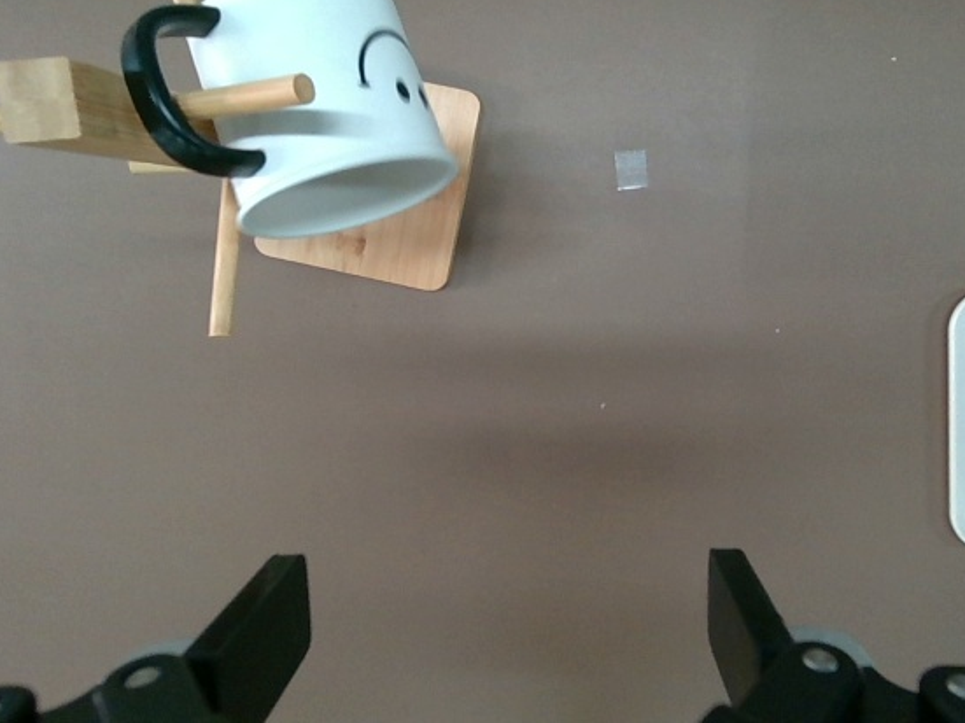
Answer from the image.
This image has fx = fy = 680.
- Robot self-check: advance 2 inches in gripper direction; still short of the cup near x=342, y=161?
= yes
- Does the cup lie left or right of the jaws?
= left
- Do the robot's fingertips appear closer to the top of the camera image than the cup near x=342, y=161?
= no
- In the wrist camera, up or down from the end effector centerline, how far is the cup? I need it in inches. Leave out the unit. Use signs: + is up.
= 4.4
